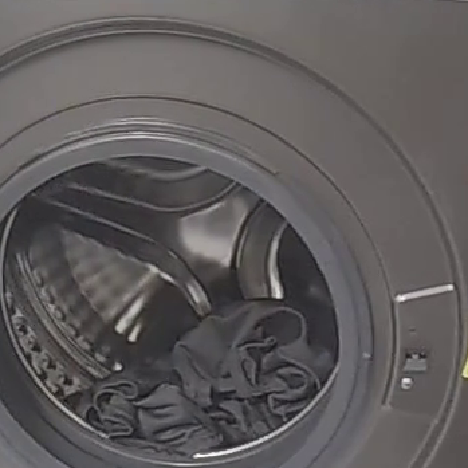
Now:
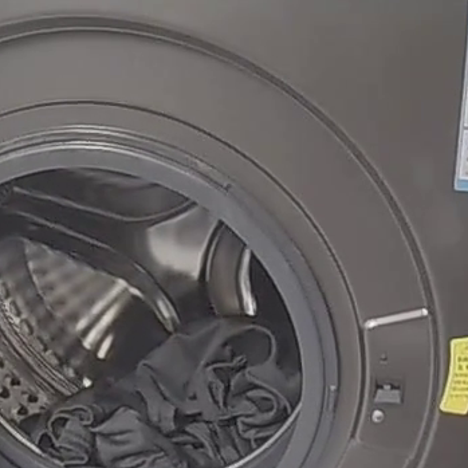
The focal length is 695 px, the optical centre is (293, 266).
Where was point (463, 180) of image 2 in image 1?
out of view
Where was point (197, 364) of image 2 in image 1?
[231, 344]
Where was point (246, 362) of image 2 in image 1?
[276, 342]
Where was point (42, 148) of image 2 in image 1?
[106, 138]
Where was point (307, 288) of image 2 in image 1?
[345, 264]
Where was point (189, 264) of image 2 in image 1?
[220, 253]
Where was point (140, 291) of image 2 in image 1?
[173, 278]
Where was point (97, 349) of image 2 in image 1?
[128, 334]
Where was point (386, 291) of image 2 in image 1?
[415, 268]
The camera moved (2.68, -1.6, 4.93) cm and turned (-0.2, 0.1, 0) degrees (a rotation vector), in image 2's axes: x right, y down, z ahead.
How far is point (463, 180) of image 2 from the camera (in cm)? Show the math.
Same point in image 1: out of view, so can't triangulate
Depth by eye ~ 40.1 cm
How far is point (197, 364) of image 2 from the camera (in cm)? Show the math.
Same point in image 1: (231, 344)
Lens distortion: small
With the camera's turn undone = (231, 344) rotated by (0.2, -0.1, 0) degrees = (230, 342)
Disparity in x = 230 - 197 = 33 px
Pixels from centre = 230 - 293 = -63 px
Depth = (focal length * move right - pixels from centre * move ahead) / disparity = (695 * 2.68 - (-63) * 4.93) / 33 = (1862.6 - (-310.59)) / 33 = 2173.19 / 33 = 65.9 cm
